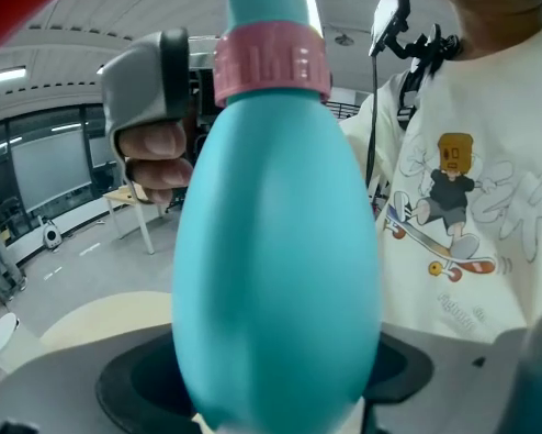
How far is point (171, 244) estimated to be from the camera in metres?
2.253

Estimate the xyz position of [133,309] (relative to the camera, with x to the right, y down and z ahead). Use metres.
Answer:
(-0.535, 0.336, 0.465)

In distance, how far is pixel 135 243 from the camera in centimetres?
218.7

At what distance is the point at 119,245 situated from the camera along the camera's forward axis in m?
2.090

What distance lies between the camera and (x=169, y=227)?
2701 millimetres

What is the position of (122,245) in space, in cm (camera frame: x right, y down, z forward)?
(-237.8, 38.0, 209.9)

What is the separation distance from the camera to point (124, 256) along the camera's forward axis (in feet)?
6.167

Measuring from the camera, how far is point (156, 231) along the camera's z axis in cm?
256.2

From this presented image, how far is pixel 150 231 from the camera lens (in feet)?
8.355

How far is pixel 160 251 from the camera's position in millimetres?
2079

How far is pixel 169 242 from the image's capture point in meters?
2.294
